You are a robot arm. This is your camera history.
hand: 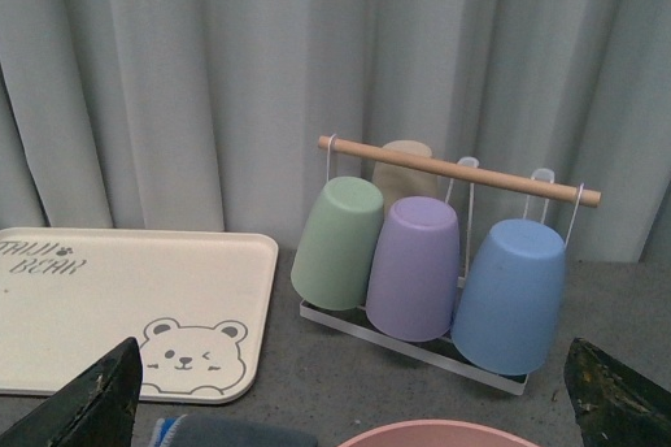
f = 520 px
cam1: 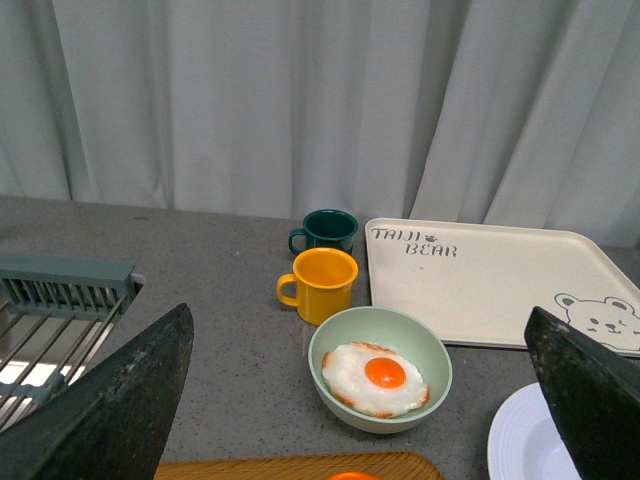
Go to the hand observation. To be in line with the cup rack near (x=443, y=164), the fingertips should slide 12 centimeters right.
